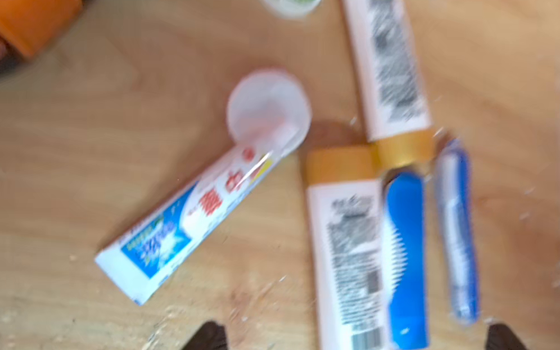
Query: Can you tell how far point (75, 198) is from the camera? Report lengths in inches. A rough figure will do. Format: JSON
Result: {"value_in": 8}
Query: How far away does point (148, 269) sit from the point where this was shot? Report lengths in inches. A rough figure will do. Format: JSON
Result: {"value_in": 8}
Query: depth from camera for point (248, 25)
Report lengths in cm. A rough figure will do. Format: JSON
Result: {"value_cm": 22}
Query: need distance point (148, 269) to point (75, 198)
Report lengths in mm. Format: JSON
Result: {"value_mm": 45}
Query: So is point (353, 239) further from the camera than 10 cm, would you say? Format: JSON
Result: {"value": true}
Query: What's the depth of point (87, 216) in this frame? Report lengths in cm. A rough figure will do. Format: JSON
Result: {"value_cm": 20}
